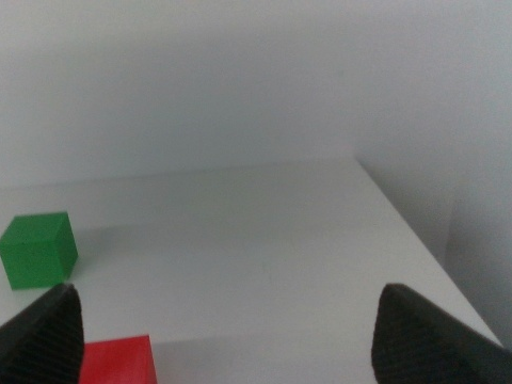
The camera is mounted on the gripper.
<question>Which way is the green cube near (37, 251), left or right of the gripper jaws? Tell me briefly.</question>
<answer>Horizontally, the green cube near (37, 251) is offset from the gripper to the left.</answer>
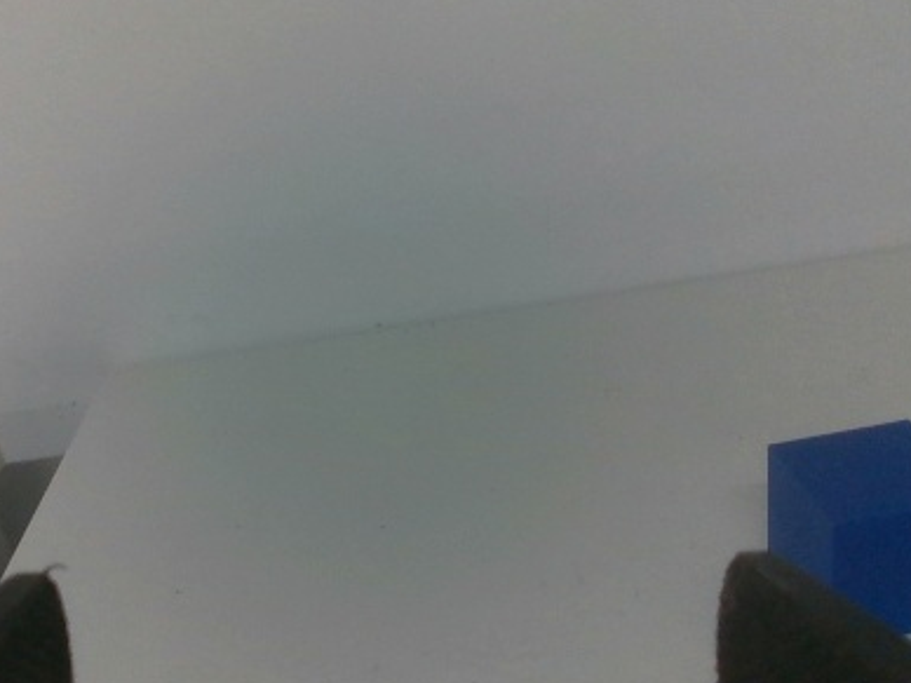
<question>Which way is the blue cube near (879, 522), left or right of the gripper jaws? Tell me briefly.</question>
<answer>Horizontally, the blue cube near (879, 522) is offset from the gripper to the right.</answer>
